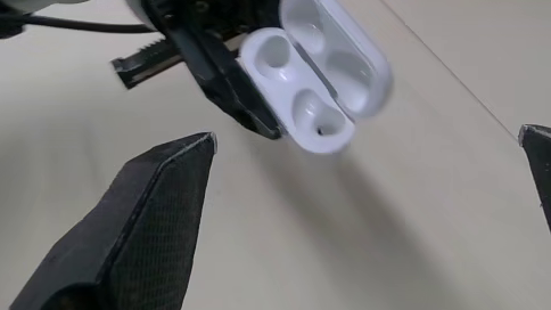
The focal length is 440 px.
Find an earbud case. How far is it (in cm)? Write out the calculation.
Pixel: (318, 70)
Edges: (274, 111), (359, 27)
Apparent size = √((359 − 274)² + (111 − 27)²) = 120 px
Actual size ≈ 4.4 cm
Depth = focal length × actual size ÷ apparent size = 440 × 4.4 ÷ 120 = 16.1 cm
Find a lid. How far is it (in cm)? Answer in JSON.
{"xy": [353, 68], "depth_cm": 16.2}
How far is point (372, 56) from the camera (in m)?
0.156
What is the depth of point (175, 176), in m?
0.079
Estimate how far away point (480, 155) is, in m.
0.333
